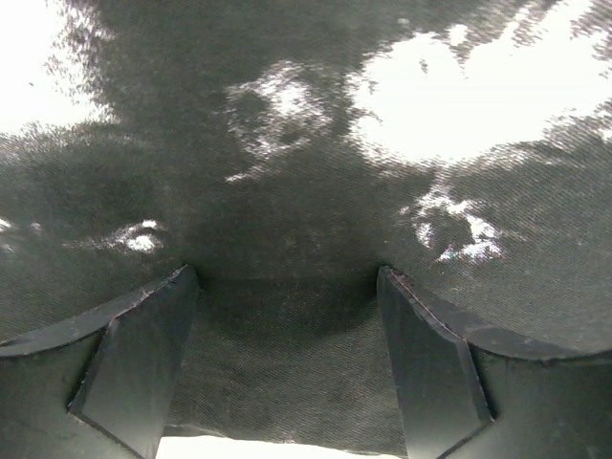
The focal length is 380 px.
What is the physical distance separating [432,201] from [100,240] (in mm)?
123

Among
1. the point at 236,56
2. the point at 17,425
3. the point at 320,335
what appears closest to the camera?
the point at 17,425

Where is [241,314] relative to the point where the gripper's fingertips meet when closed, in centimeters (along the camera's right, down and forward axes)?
(-1.7, 1.5, 0.0)

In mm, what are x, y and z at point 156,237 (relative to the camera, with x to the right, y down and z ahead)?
(-53, 2, 139)

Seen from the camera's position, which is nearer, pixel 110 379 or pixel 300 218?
pixel 110 379

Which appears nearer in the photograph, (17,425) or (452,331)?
(17,425)

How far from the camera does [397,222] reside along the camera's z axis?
0.451 feet

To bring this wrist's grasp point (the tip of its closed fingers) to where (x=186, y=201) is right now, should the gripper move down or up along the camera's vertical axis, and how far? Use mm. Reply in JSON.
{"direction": "up", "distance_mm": 28}

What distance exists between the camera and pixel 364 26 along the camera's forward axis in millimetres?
120

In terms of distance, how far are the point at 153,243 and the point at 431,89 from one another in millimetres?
113

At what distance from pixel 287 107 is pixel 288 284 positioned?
65 millimetres

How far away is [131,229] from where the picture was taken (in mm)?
138

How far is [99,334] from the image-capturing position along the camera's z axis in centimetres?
8.2

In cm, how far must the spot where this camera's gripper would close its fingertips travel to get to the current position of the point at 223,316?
3.0

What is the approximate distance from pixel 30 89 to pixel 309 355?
0.141 m

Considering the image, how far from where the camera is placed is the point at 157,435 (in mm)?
113

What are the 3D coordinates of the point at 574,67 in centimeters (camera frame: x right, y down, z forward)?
(9.3, -5.6, 12.5)

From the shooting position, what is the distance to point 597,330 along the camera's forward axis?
164mm

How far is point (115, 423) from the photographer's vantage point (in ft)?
0.286

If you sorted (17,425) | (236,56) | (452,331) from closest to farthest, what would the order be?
(17,425), (452,331), (236,56)

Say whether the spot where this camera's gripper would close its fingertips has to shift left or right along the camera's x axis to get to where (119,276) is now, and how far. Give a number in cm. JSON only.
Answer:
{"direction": "left", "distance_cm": 6.4}

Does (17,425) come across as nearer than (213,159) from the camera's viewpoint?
Yes

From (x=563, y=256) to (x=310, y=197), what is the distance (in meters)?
0.106

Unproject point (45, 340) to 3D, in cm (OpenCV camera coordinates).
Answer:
(-5.1, 2.2, 7.4)

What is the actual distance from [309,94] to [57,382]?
10.3 cm

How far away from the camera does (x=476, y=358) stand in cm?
6.8

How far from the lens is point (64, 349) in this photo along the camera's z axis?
0.227 ft
